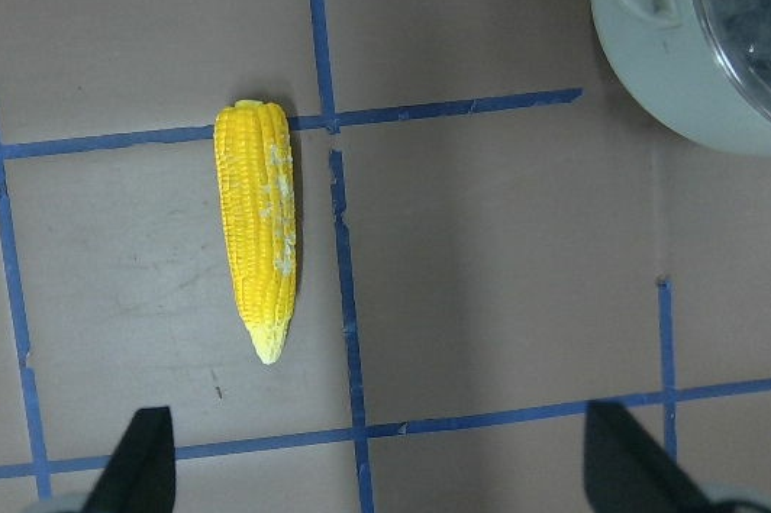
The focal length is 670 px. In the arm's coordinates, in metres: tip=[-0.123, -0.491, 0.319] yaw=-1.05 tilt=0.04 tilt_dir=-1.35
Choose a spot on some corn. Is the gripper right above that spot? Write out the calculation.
Corn: pixel (251, 129)
Where the gripper would land: (319, 202)
Error right in the picture ≈ -0.047 m
Error up in the picture ≈ 0.057 m
Picture right, in the arm's axes = (cos(yaw), sin(yaw)) = (cos(-1.05), sin(-1.05)) = (0.498, -0.867)
Picture up, in the arm's axes = (-sin(yaw), cos(yaw)) = (0.867, 0.498)
Move = error right × picture right + error up × picture up = -0.047 × (0.498, -0.867) + 0.057 × (0.867, 0.498) = (0.026, 0.069) m
New position = tip + move = (-0.123, -0.491) + (0.026, 0.069) = (-0.097, -0.422) m
Length of the move = √(0.026² + 0.069²) = 0.074 m
Lined up (within 0.02 m)? 0.074 ≥ 0.02, so no
